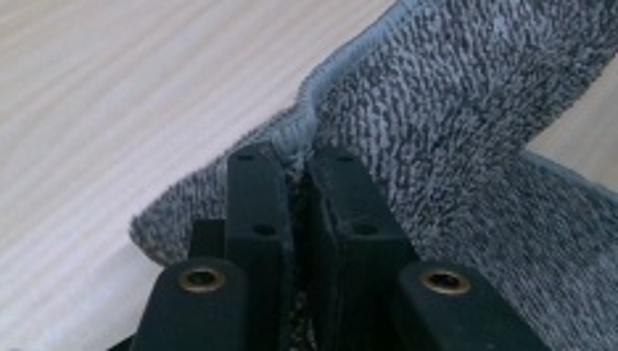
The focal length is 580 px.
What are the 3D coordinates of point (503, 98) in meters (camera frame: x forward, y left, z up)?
(0.149, -0.048, 0.019)

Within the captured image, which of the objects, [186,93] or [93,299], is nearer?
[93,299]

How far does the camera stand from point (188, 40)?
25.8 cm

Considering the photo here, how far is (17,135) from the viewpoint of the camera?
8.53 inches

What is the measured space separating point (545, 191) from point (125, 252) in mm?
157

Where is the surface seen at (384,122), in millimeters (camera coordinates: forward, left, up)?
(122, -15, 11)

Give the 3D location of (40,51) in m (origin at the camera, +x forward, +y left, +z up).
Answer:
(0.244, 0.120, 0.056)

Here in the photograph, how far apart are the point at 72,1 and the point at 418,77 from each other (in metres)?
0.198

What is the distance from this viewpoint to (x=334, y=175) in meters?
0.097

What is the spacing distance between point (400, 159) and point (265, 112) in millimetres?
122

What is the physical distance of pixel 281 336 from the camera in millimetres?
81

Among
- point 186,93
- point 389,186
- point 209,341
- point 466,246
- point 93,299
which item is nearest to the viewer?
point 209,341

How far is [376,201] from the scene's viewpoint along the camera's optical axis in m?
0.089

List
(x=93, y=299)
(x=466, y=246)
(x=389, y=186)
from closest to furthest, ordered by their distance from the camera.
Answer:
(x=389, y=186) → (x=93, y=299) → (x=466, y=246)

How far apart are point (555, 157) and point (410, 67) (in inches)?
5.23

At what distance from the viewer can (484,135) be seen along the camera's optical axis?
0.149 m

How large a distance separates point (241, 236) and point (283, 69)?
0.183m

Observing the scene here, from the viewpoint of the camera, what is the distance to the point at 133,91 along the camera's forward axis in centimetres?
23.7

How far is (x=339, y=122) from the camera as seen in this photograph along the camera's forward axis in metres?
0.120

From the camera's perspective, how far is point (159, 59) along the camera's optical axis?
0.818 feet

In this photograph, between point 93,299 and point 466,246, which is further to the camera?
point 466,246

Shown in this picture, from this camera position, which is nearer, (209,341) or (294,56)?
(209,341)

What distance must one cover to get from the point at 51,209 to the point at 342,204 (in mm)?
151
